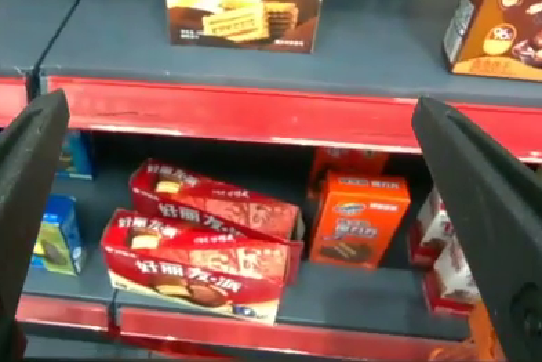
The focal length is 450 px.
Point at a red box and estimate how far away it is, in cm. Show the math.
Pixel: (218, 272)
Endpoints: (103, 246), (283, 286)
Span in the image = √((283 − 103)² + (286 − 246)²) = 184 px
Actual span ≈ 23.8 cm
Distance from the camera = focal length × actual span / span in the image = 450 × 23.8 / 184 = 58.2 cm
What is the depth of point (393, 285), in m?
0.651
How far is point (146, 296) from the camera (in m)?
0.646
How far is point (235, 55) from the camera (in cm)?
36.3
